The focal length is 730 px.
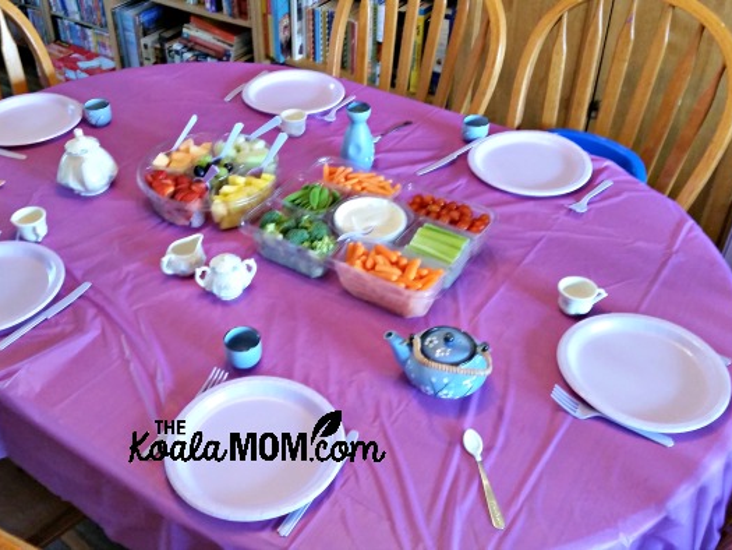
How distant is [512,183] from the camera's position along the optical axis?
145 centimetres

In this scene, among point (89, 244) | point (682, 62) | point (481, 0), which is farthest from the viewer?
point (481, 0)

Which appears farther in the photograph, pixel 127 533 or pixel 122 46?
pixel 122 46

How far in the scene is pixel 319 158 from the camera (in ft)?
4.84

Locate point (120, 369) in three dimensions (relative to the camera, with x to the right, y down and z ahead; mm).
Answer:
(-362, 139, 1059)

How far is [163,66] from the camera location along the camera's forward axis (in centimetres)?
186

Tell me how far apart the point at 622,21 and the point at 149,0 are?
1.91 meters

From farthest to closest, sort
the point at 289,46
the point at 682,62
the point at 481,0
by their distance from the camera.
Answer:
1. the point at 289,46
2. the point at 481,0
3. the point at 682,62

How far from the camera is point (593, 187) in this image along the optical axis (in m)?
1.44

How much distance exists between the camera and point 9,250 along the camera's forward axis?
125cm

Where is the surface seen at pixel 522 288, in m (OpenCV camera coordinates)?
(0.25, 0.02, 1.21)

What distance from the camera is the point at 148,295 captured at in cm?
118

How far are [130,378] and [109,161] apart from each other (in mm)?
551

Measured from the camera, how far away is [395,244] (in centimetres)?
123

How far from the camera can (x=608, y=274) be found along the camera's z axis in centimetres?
124

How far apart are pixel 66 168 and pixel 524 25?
4.44 ft

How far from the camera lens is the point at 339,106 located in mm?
1687

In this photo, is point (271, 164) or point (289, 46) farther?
point (289, 46)

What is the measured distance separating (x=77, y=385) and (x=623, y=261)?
0.90 metres

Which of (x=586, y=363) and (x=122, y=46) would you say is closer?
(x=586, y=363)

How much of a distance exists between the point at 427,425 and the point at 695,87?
1.42 meters

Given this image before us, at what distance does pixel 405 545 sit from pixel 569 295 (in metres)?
0.49

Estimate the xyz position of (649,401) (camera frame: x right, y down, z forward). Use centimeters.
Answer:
(39, 18, 104)
